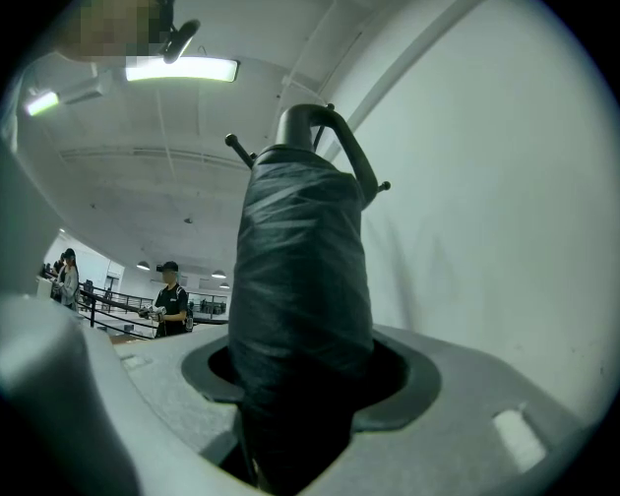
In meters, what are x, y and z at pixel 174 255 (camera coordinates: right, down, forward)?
(-5.602, 0.334, 4.907)

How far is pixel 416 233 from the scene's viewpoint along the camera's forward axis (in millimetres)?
379

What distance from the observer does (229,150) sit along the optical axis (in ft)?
6.941

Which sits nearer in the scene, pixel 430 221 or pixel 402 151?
pixel 430 221

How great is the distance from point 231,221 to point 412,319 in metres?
5.036

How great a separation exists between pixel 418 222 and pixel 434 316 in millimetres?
261

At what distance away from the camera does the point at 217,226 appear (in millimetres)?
4498

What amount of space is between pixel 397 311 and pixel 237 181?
3564 millimetres

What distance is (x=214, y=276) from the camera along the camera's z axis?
19.321 feet

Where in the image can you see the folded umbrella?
(302, 290)

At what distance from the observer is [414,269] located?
37.0 centimetres

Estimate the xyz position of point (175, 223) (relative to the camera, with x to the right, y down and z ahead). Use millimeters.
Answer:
(-4474, -781, 3920)

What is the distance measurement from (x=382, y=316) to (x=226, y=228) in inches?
208.39

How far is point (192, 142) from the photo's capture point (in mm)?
1798

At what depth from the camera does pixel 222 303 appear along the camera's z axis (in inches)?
252.51

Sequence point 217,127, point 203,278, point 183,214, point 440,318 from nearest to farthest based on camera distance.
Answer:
1. point 440,318
2. point 217,127
3. point 183,214
4. point 203,278

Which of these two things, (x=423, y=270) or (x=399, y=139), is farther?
(x=399, y=139)

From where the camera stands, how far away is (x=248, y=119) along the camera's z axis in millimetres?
1692
